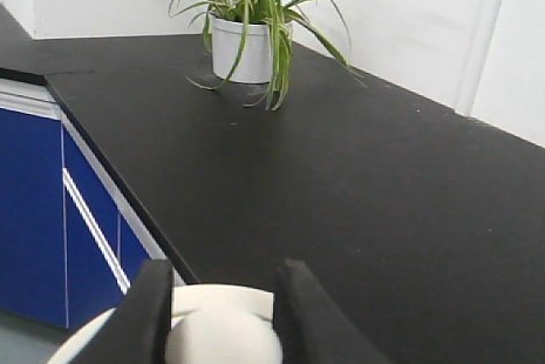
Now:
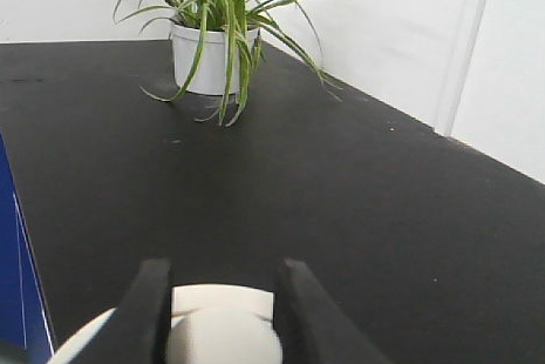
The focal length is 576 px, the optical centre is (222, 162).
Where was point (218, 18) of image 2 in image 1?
[257, 12]
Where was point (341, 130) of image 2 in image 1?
[375, 113]
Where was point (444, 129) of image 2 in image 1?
[465, 110]
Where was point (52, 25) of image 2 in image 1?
[86, 21]
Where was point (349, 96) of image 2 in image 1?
[373, 84]
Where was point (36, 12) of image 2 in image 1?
[73, 9]
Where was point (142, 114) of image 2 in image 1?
[194, 101]
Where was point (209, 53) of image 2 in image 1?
[250, 44]
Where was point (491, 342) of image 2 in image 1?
out of view
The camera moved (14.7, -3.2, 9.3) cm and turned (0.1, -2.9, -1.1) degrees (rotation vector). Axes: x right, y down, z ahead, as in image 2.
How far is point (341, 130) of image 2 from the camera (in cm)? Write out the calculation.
Match in image 1: (375, 113)
Lens distortion: small
With the camera's turn undone = (375, 113) rotated by (-0.1, 2.9, 1.1) degrees = (408, 117)
Disparity in x = 408 - 341 = 67 px
Pixels from centre = 408 - 222 = 186 px
Depth = (focal length · move right - pixels from centre · move ahead) / disparity = (576 · 14.7 - 186 · 9.3) / 67 = (8467.2 - 1729.8) / 67 = 6737.4 / 67 = 100.6 cm
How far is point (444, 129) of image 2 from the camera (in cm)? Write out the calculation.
Match in image 1: (465, 110)
Lens distortion: small
With the camera's turn undone = (465, 110) rotated by (-0.1, 2.9, 1.1) degrees = (501, 115)
Disparity in x = 501 - 444 = 57 px
Pixels from centre = 501 - 222 = 279 px
Depth = (focal length · move right - pixels from centre · move ahead) / disparity = (576 · 14.7 - 279 · 9.3) / 57 = (8467.2 - 2594.7) / 57 = 5872.5 / 57 = 103.0 cm
